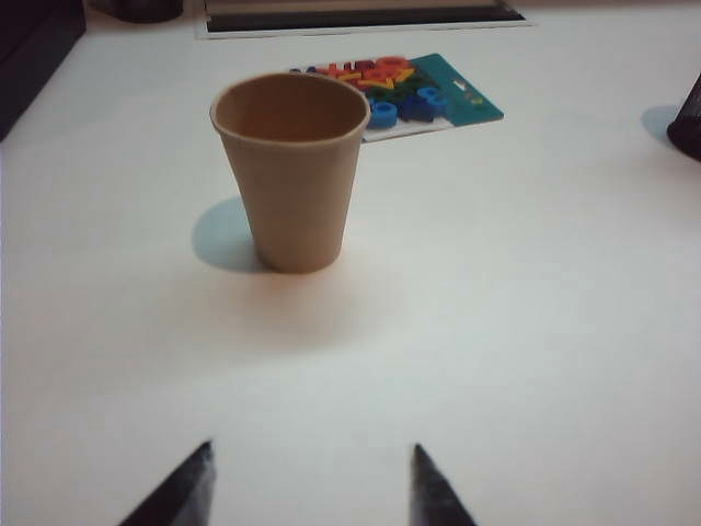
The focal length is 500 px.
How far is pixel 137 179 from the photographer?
345 millimetres

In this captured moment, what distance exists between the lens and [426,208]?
339mm

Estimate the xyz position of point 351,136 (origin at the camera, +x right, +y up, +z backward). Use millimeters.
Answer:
(-4, 59, -228)

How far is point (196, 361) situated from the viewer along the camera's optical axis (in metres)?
0.25

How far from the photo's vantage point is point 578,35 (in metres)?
0.58

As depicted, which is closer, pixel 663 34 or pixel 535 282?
pixel 535 282

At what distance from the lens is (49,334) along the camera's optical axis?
0.25m

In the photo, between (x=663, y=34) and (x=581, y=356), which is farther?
(x=663, y=34)

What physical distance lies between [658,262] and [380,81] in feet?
0.87

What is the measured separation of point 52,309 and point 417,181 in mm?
242

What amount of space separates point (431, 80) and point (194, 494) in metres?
0.46

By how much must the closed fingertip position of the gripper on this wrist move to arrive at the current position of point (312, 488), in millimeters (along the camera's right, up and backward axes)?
(-10, -54, -111)

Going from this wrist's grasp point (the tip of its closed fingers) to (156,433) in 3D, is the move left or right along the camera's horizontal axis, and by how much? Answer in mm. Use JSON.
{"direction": "left", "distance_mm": 80}

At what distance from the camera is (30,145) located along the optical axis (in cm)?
36.7

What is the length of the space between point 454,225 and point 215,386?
0.18m

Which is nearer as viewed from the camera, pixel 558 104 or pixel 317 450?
pixel 317 450

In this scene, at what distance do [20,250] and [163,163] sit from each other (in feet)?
0.36

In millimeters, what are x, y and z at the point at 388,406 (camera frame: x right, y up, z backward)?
(13, -67, -234)

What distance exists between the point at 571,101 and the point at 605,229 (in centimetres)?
18.2

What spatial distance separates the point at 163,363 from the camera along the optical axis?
24.4 cm

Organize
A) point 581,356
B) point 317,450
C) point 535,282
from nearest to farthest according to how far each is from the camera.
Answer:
point 317,450 → point 581,356 → point 535,282

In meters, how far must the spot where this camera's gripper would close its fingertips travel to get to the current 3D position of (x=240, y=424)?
0.14

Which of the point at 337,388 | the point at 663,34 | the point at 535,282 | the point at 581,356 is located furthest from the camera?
the point at 663,34

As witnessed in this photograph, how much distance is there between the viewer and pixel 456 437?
224 mm

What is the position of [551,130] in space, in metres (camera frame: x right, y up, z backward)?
(0.161, 0.112, -0.420)

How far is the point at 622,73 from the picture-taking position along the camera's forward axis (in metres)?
0.51

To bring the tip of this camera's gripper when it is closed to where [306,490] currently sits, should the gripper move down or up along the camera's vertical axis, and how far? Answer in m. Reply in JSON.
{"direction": "down", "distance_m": 0.055}
